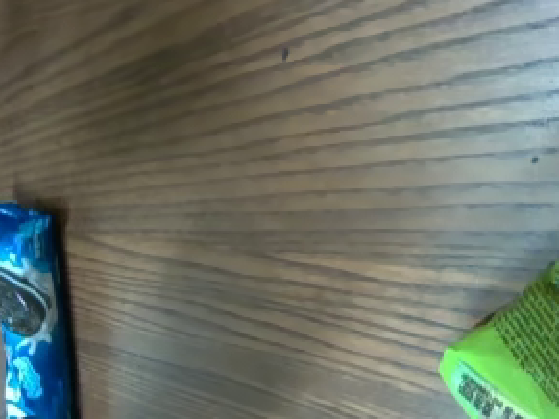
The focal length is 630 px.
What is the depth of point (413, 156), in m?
0.228
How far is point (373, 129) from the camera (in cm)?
23.5
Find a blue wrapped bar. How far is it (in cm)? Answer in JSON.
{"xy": [29, 333], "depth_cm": 38.2}
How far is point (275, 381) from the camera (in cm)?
30.4
